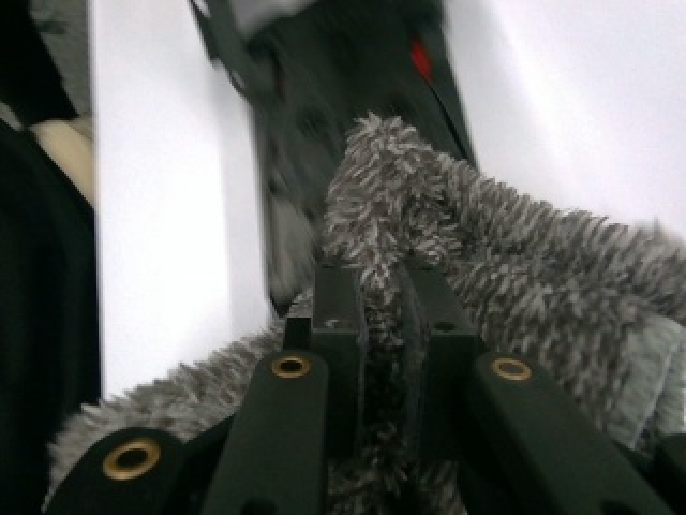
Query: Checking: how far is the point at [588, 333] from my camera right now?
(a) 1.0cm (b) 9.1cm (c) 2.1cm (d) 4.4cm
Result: b
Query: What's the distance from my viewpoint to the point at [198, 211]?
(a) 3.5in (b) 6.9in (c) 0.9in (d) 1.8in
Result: b
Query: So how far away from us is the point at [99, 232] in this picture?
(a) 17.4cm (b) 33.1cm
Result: a
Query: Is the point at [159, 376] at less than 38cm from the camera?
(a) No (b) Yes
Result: b
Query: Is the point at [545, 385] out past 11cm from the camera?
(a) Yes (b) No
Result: b
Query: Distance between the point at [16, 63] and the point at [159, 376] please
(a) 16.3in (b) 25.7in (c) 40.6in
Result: a
